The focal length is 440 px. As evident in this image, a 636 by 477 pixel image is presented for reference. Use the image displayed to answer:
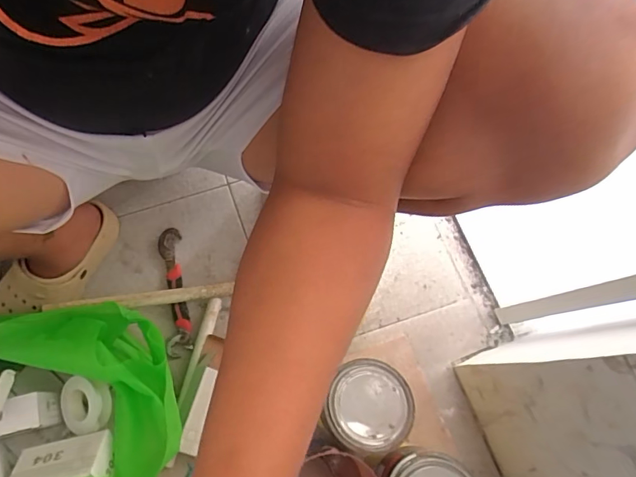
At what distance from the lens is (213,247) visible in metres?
0.704

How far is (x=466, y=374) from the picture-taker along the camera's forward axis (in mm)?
678

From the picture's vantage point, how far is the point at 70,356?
0.435 m

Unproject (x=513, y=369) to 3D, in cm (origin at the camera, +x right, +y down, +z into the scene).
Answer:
(22.4, 15.6, 57.2)

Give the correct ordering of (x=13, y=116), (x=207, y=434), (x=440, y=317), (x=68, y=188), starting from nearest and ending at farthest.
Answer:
(x=207, y=434) → (x=13, y=116) → (x=68, y=188) → (x=440, y=317)

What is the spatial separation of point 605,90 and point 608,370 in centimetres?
27.2

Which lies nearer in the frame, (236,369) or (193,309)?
(236,369)

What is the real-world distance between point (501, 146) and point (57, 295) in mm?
561

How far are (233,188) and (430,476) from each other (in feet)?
1.605

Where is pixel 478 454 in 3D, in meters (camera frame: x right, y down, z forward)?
(0.218, 0.305, 0.672)

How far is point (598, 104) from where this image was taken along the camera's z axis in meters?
0.267

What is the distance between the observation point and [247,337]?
0.262 meters

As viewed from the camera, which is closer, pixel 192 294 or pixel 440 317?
pixel 192 294

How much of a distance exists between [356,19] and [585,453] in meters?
0.492

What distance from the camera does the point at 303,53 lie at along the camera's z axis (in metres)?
0.272

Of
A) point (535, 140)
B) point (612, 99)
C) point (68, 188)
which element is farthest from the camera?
point (68, 188)

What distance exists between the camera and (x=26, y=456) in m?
0.446

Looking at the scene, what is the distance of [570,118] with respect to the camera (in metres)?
0.274

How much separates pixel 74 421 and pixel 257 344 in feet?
1.220

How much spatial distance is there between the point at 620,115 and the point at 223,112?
29.3 cm

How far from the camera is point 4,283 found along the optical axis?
1.877 ft

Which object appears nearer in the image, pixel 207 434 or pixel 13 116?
pixel 207 434

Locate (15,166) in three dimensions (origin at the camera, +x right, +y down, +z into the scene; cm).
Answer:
(-26.8, -6.4, 35.5)
